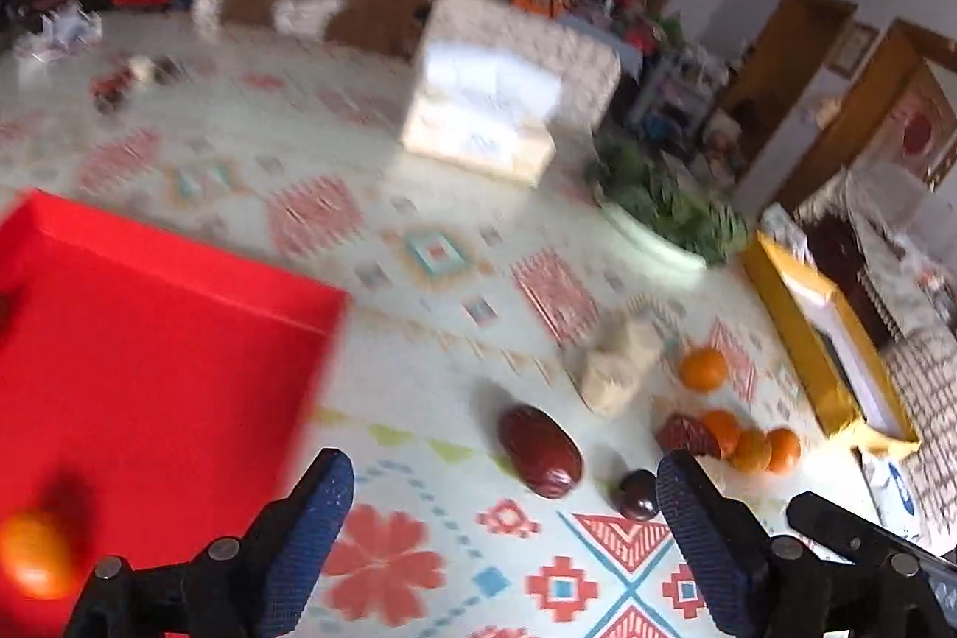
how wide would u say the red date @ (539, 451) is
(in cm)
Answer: Somewhere near 3.1 cm.
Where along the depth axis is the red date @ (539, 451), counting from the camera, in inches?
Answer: 8.0 in from the camera.
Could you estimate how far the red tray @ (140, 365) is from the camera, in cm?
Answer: Looks like 16.4 cm.
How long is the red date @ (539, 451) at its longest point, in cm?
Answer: I'd say 5.2 cm.
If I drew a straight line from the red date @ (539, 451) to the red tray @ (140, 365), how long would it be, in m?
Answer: The distance is about 0.198 m.
